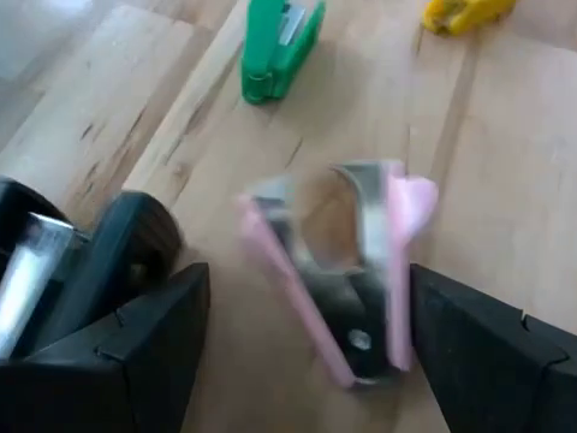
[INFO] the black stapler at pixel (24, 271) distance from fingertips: 0.069 m.
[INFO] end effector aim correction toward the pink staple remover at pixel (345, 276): Right: 0.010 m, then up: 0.006 m.
